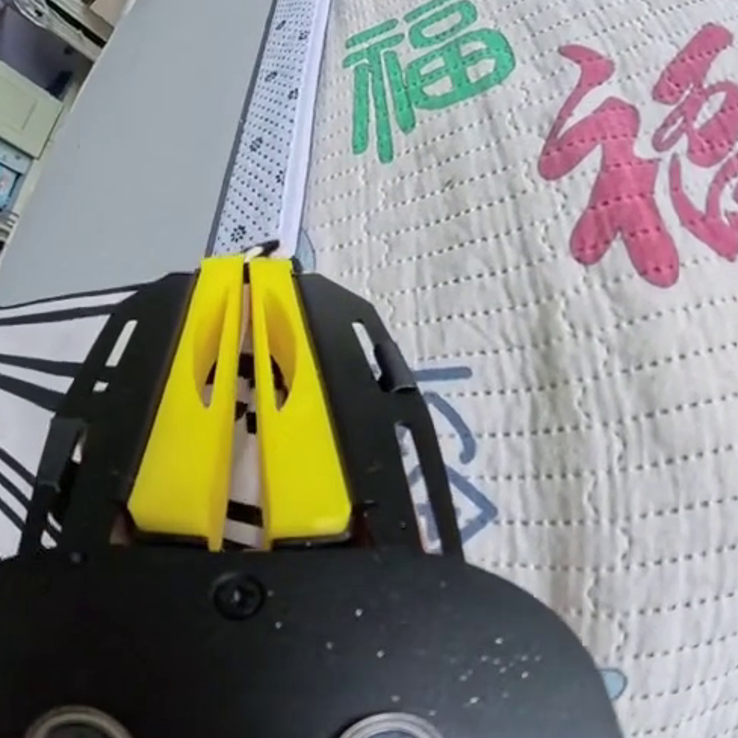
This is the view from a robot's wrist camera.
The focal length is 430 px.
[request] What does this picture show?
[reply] A black gripper with yellow fingertips is over a pale quilted cloth printed with green, red and blue characters, next to a plain grey surface and some black and white striped material.
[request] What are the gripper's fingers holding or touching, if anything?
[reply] Apparently a bit of black and white fabric
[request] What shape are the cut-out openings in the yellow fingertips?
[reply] Rounded, like half ovals
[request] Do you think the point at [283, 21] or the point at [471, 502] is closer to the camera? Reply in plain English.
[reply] Between the point at [283, 21] and the point at [471, 502], the lens is nearest to the point at [471, 502].
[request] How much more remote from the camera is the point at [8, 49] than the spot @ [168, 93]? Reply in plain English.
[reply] Along the optical axis, the point at [8, 49] lies beyond the spot @ [168, 93] by 1.357 meters.
